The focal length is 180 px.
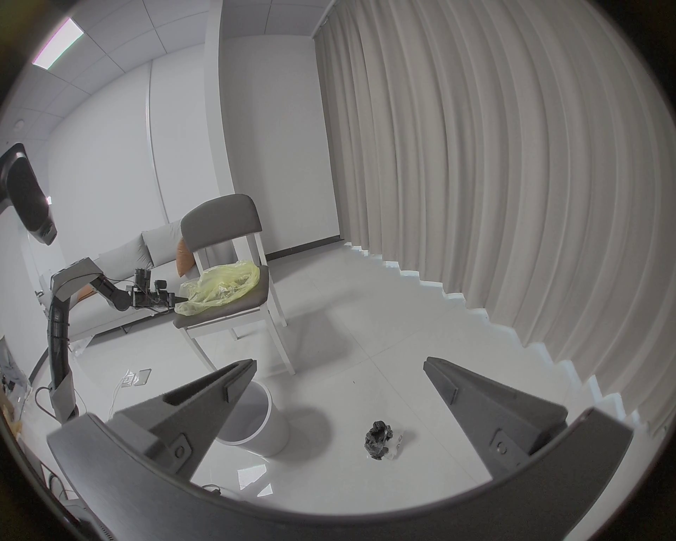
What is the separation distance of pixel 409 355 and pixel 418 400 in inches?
8.76

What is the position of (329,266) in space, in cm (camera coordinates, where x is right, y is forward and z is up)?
(-8.9, 181.4, 6.1)

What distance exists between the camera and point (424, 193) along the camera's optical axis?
1.004m

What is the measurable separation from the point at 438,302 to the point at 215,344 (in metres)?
1.453

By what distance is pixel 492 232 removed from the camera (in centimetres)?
68.4

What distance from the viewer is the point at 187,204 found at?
158.3cm

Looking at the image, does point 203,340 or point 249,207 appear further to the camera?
point 203,340

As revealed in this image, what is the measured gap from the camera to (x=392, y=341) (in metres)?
0.863

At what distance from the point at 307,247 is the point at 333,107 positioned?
1.713 meters

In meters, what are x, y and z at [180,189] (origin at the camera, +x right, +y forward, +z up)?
(-1.725, 1.489, 0.901)

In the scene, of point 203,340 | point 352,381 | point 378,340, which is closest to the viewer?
point 352,381

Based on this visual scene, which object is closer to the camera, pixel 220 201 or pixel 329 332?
pixel 220 201

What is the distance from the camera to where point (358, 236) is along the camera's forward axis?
1.978 m

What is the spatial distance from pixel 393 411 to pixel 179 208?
8.303 ft

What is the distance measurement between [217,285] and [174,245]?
131.8 centimetres

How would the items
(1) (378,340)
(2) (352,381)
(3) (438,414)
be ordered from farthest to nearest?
(1) (378,340)
(2) (352,381)
(3) (438,414)

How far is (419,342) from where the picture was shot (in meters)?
0.823

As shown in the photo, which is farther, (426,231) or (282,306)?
(282,306)

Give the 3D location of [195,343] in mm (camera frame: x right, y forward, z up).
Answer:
(-558, 573, -282)

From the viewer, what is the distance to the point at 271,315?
1206 mm

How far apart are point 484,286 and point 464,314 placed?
203 millimetres

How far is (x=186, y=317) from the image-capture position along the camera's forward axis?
0.515 meters

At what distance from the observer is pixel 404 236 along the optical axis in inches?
51.64
